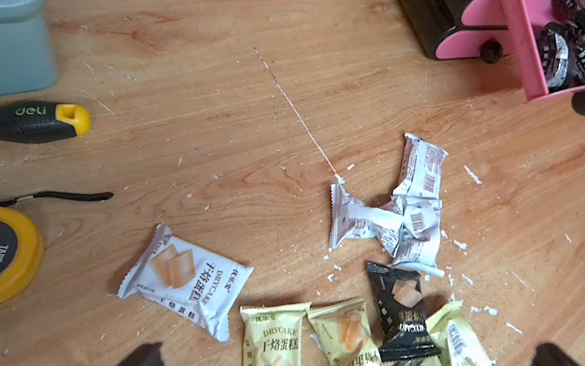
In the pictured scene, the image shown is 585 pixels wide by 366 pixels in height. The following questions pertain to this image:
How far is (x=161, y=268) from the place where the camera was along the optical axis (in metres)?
0.295

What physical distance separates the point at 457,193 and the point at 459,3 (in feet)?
0.696

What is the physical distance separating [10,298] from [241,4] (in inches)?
13.29

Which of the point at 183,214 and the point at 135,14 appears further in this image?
the point at 135,14

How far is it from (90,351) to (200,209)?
11.5 centimetres

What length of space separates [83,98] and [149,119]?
0.181 ft

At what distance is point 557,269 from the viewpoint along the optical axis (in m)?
0.397

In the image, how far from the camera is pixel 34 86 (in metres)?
0.331

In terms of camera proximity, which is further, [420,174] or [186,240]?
[420,174]

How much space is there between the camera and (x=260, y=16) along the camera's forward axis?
1.442 ft

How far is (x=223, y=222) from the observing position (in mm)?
334

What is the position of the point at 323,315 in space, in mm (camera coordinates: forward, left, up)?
(311, -28, -99)

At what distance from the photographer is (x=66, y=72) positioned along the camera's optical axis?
0.355 meters

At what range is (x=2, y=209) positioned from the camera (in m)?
0.285

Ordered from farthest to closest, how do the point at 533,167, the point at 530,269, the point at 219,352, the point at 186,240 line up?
the point at 533,167
the point at 530,269
the point at 186,240
the point at 219,352

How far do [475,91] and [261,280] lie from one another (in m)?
0.376

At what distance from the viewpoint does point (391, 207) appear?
35.1 centimetres

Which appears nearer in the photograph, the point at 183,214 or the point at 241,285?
the point at 241,285

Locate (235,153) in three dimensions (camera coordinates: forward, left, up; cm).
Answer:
(36.3, 5.1, 2.8)

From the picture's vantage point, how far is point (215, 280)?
30.0 centimetres

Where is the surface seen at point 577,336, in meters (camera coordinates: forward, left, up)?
(0.370, -0.301, -0.151)

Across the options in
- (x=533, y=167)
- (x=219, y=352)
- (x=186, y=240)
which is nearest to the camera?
(x=219, y=352)

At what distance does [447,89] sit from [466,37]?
0.066 metres
